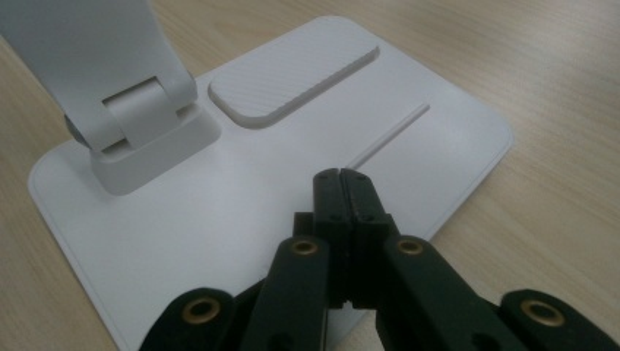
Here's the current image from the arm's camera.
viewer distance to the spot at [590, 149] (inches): 6.1
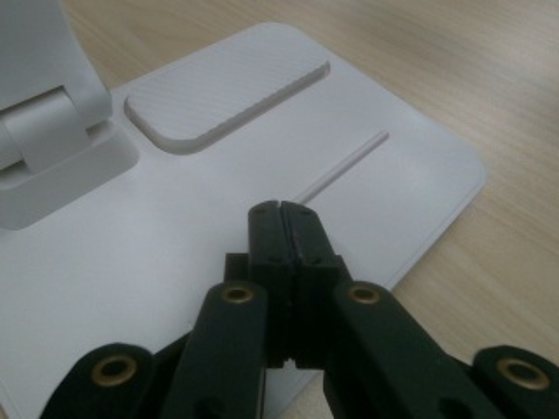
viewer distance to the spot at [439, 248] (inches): 5.6
